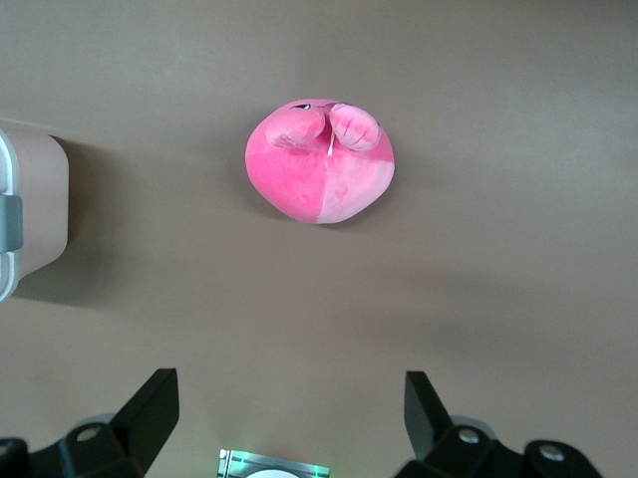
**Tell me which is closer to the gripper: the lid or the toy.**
It's the toy.

